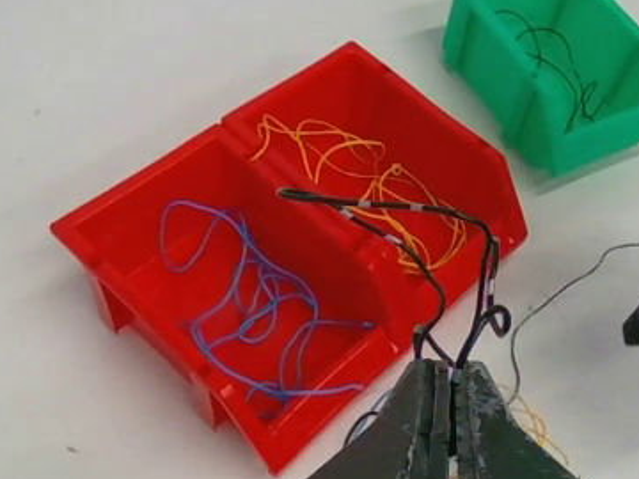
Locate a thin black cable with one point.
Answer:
[492, 252]

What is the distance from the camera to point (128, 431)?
474 millimetres

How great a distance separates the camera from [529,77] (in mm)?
551

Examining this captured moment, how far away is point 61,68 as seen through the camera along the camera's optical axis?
63.4cm

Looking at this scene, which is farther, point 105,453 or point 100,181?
point 100,181

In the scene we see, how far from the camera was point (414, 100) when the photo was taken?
52.8 centimetres

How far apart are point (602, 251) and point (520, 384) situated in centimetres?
13.6

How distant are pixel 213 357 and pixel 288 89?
0.182 meters

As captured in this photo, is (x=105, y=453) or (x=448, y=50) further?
(x=448, y=50)

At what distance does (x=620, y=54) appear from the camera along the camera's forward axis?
0.602 m

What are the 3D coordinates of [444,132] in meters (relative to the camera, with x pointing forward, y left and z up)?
(0.520, -0.085, 0.073)

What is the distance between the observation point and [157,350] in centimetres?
49.9

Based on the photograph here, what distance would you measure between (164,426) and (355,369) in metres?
0.120

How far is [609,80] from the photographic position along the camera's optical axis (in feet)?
2.041

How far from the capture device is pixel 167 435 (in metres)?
0.474

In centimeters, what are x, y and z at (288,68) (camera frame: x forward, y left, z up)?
(64.8, 2.4, 13.9)

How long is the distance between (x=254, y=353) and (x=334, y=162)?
150mm

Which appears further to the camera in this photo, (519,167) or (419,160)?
(519,167)
